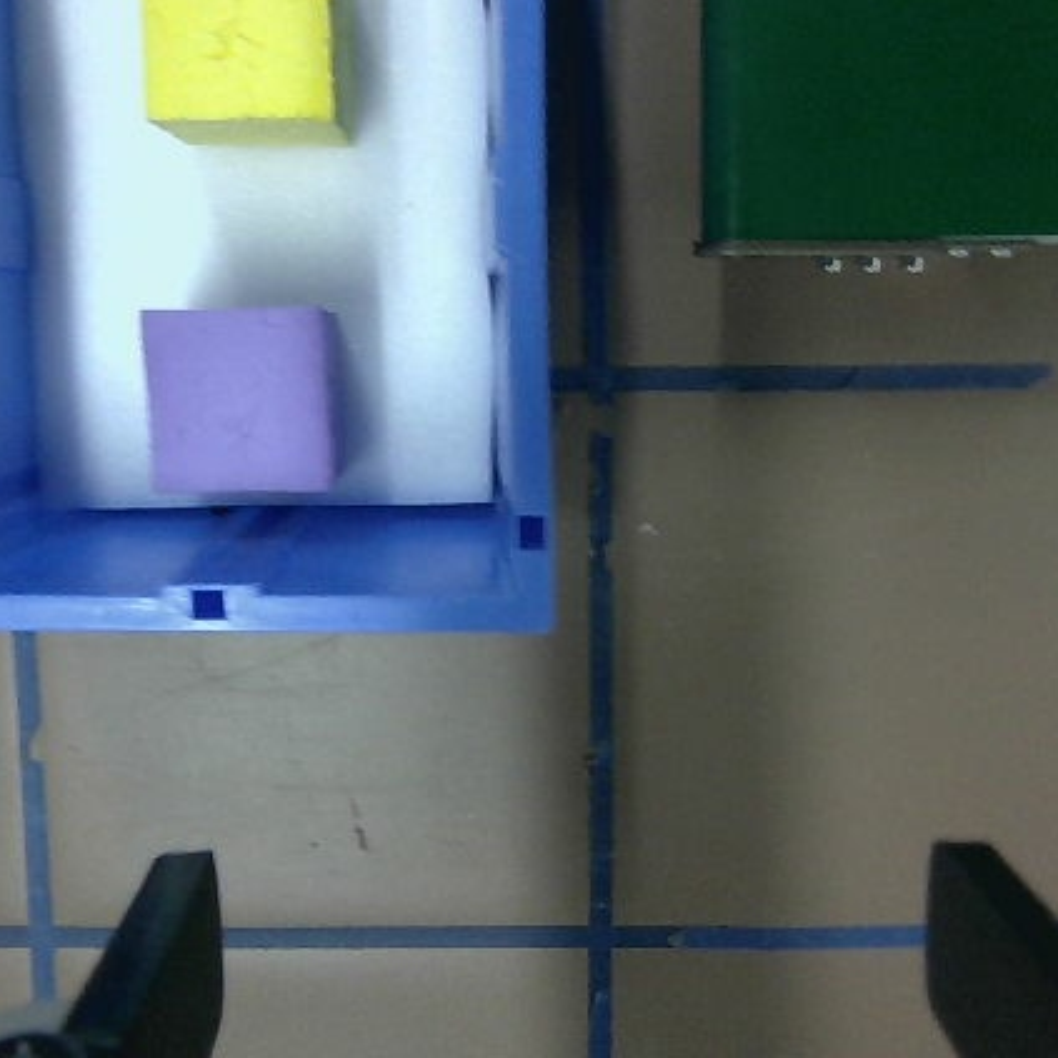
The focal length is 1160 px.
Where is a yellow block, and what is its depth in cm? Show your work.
Location: (241, 26)
Opposite edges: (143, 39), (335, 28)
Size in the image = sqrt((335 - 143)**2 + (39 - 28)**2) = 192 px
Actual size ~ 6.0 cm
Depth = focal length * actual size / size in the image = 1160 * 6.0 / 192 = 36.2 cm
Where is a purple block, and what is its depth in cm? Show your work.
Location: (246, 398)
Opposite edges: (148, 406), (336, 406)
Size in the image = 336 - 148 = 188 px
Actual size ~ 6.1 cm
Depth = focal length * actual size / size in the image = 1160 * 6.1 / 188 = 37.6 cm
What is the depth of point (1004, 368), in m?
0.464
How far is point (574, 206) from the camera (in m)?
0.457
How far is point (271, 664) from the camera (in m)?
0.482
